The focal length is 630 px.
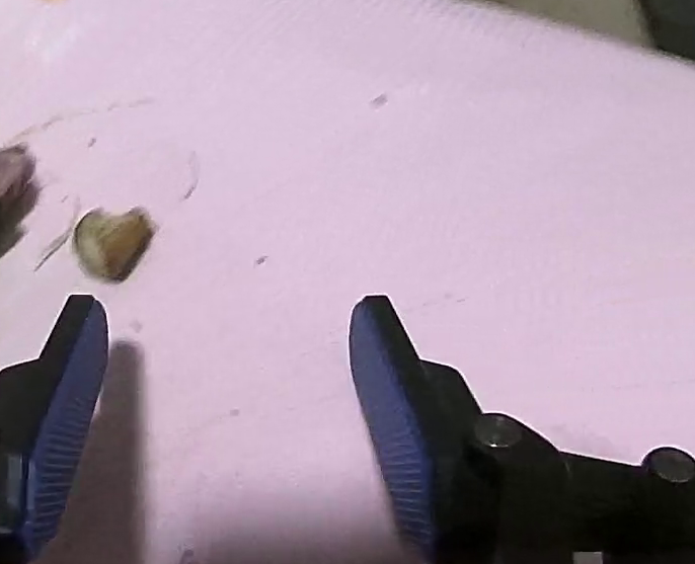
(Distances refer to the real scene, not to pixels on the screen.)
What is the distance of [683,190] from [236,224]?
12.5 centimetres

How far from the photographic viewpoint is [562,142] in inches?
6.74

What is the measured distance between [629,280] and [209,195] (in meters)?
0.110

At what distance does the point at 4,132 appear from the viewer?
0.175 meters

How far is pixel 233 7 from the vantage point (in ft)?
0.689

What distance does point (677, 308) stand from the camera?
138 mm

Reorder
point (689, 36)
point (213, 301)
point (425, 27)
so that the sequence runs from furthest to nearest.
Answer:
1. point (689, 36)
2. point (425, 27)
3. point (213, 301)

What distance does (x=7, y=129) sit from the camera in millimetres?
175

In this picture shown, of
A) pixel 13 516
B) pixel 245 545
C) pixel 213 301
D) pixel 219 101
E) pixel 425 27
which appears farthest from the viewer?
pixel 425 27

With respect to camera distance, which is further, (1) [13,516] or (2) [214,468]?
(2) [214,468]

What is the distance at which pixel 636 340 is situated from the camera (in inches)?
5.26

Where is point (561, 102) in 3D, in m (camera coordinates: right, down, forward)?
(0.069, -0.052, 0.182)

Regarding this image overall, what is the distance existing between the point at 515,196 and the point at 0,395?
0.128 meters

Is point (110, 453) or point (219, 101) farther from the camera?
point (219, 101)

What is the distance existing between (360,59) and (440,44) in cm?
3.0

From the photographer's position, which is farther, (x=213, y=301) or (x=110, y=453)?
(x=213, y=301)

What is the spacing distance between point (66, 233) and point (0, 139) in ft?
0.173

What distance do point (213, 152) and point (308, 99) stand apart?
1.35 inches

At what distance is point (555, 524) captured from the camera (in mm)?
70

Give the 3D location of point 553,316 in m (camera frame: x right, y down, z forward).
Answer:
(0.047, 0.009, 0.138)

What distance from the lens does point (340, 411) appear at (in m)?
0.126

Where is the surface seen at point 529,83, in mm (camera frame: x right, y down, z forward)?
(60, -60, 188)

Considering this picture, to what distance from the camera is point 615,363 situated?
13.1 cm
